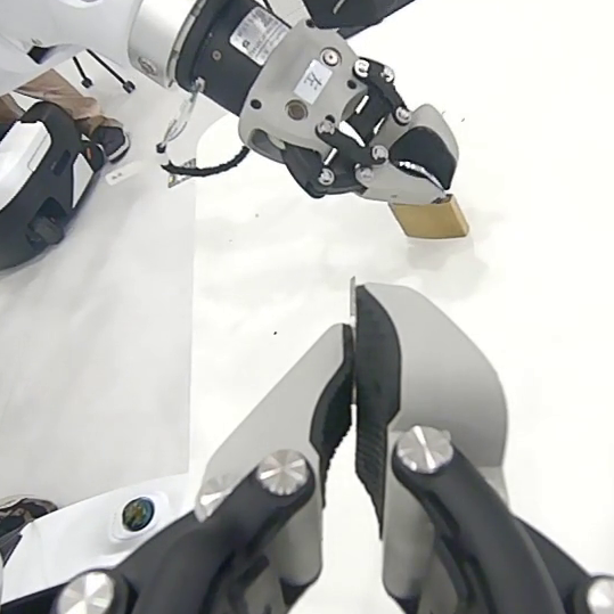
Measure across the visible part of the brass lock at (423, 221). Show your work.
Real size: about 4.1 cm
Endpoints: (399, 225), (463, 216)
Size in the image = sqrt((463 - 399)^2 + (225 - 216)^2) = 65 px
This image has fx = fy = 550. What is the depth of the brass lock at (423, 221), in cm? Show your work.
Distance from the camera = focal length * real size / size in the image = 550 * 4.1 / 65 = 34.7 cm
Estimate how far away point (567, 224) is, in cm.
31.3
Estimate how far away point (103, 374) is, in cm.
143.8
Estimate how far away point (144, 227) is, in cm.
175.9
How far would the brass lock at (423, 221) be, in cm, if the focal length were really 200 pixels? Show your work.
Distance from the camera = focal length * real size / size in the image = 200 * 4.1 / 65 = 12.6 cm
